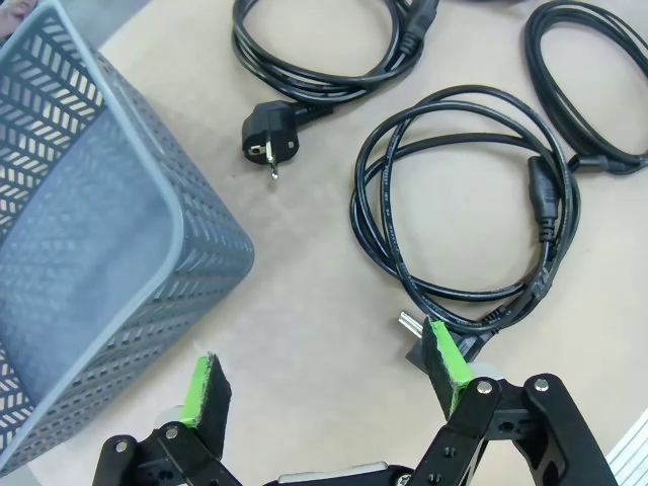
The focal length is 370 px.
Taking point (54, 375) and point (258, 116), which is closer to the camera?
point (258, 116)

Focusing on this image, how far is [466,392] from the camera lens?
9.5 cm

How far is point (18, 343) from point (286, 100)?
0.340 meters

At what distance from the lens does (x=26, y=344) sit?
0.855 feet

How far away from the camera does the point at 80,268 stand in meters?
0.259

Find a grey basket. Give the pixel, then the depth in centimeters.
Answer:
(91, 253), 25.9 centimeters

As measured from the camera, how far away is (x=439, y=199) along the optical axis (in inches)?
9.46

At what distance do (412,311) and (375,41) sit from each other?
0.671 ft

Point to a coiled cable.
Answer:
(373, 203)

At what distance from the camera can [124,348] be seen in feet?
0.497

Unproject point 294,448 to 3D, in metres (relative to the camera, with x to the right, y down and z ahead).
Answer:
(-0.023, 0.143, 0.237)

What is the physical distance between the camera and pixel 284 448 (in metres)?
0.237

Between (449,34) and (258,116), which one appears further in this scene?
(449,34)

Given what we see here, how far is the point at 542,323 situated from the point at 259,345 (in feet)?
0.658

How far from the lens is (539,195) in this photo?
0.219 metres

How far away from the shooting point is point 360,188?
0.233m

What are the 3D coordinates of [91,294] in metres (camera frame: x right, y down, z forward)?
(-0.191, 0.037, 0.257)

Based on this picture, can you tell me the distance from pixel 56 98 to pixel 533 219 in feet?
1.218
